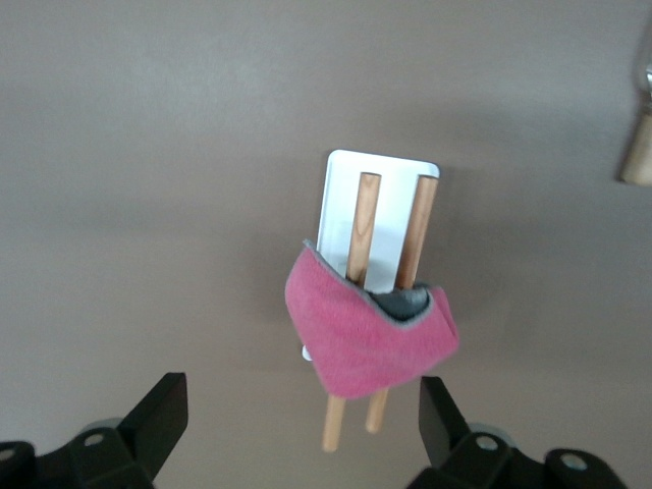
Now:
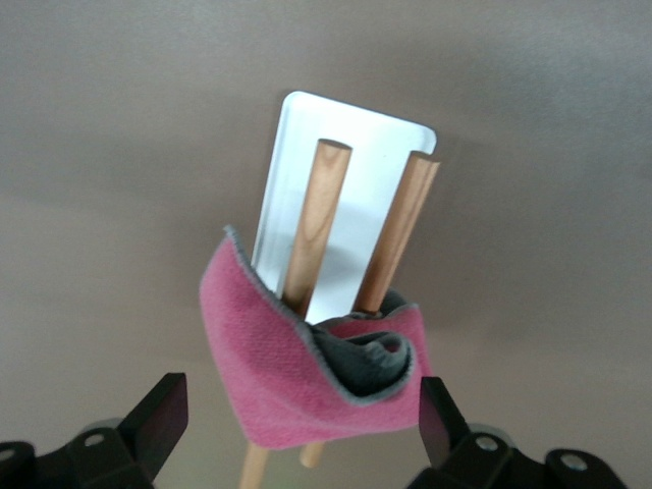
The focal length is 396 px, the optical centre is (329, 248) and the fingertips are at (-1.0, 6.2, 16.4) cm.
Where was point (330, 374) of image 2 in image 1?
[382, 312]
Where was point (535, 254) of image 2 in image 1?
[529, 250]
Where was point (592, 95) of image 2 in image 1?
[546, 127]
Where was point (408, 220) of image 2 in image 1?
[423, 219]
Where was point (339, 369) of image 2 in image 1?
[388, 309]
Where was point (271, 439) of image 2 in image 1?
[345, 389]
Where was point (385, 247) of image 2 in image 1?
[410, 239]
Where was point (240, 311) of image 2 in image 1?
[320, 289]
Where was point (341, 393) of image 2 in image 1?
[390, 322]
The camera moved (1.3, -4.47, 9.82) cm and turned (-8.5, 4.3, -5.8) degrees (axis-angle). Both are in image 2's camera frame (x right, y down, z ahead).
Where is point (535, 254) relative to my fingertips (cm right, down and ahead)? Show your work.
In image 1: (529, 250)
Lens distortion: small
Corrected for the turn = (529, 250) rotated by (8.5, -4.3, 5.8) degrees = (496, 210)
Parallax in y = 210 - 254 = -44 px
Pixels from centre = 210 - 248 = -38 px
Depth = (focal length * move down - pixels from centre * move ahead) / parallax = (396 * (-4.47) - (-38) * 9.82) / (-44) = (-1770.12 - (-373.16)) / (-44) = -1396.96 / (-44) = 31.7 cm
Right of the camera ~ 16.6 cm
Down from the camera ~ 0.4 cm
Offset = (right, down, depth) - fingertips = (16.6, 0.4, 31.7) - (-1.0, 6.2, 16.4) = (17.6, -5.8, 15.3) cm
Would the fingertips close on that exact spot? no
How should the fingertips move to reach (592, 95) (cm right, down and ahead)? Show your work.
In image 1: (546, 127)
Lens distortion: small
Corrected for the turn = (546, 127) rotated by (8.5, -4.3, 5.8) degrees = (533, 88)
Parallax in x = 533 - 592 = -59 px
Pixels from centre = 533 - 329 = 204 px
Depth = (focal length * move right - pixels from centre * move ahead) / parallax = (396 * 1.3 - 204 * 9.82) / (-59) = (514.8 - 2003.28) / (-59) = -1488.48 / (-59) = 25.2 cm
Right of the camera ~ 17.0 cm
Down from the camera ~ -9.9 cm
Offset = (right, down, depth) - fingertips = (17.0, -9.9, 25.2) - (-1.0, 6.2, 16.4) = (18.0, -16.1, 8.8) cm
Would the fingertips close on that exact spot? no
